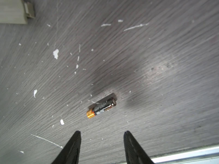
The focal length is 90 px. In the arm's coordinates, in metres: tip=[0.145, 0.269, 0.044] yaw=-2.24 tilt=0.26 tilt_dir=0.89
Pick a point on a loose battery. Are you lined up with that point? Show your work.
Loose battery: pixel (101, 107)
Spot straight below the gripper: (108, 110)
Gap right in the picture: about -0.009 m
Gap up in the picture: about 0.007 m
Picture right, in the arm's axes = (cos(yaw), sin(yaw)) = (cos(-2.24), sin(-2.24)) = (-0.620, -0.784)
Picture up, in the arm's axes = (-sin(yaw), cos(yaw)) = (0.784, -0.620)
Move = gap right * picture right + gap up * picture up = -0.009 * (-0.620, -0.784) + 0.007 * (0.784, -0.620) = (0.011, 0.003) m
Goal = tip + move = (0.145, 0.269) + (0.011, 0.003) = (0.156, 0.272) m
Length of the move = sqrt(0.011^2 + 0.003^2) = 0.011 m
Lined up (within 0.02 m)? 0.011 < 0.02, so yes
